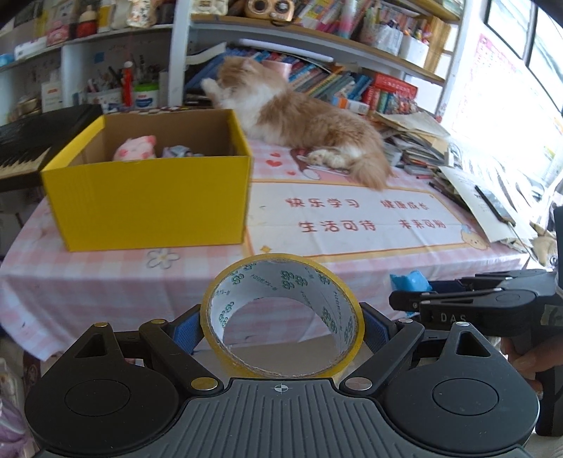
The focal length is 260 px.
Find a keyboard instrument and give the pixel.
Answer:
(25,148)

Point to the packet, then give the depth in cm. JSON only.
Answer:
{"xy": [410, 282], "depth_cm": 22.2}

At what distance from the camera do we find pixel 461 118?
1139mm

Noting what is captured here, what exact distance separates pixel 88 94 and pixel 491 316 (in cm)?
109.0

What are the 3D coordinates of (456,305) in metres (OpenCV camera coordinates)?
(0.118, 0.043, 0.147)

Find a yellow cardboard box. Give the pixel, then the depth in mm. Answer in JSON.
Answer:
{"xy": [148, 201], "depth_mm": 243}

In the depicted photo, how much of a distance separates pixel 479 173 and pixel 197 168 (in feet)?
4.79

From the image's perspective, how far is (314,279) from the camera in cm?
14.9

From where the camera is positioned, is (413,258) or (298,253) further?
(413,258)

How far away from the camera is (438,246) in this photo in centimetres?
40.7

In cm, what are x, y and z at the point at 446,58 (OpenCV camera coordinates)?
(62.6, -70.7, 67.3)

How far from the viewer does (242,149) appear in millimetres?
283

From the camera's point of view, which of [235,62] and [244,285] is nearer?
[244,285]

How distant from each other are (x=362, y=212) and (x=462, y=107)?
4.297 ft

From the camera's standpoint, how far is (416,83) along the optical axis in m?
0.91

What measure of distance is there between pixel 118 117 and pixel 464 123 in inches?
64.83

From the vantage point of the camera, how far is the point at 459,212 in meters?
0.55

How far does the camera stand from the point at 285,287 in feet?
0.53

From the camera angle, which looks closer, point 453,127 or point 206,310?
point 206,310

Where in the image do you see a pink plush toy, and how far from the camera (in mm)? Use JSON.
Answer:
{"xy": [135, 150], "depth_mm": 308}

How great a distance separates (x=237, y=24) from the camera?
0.54 meters
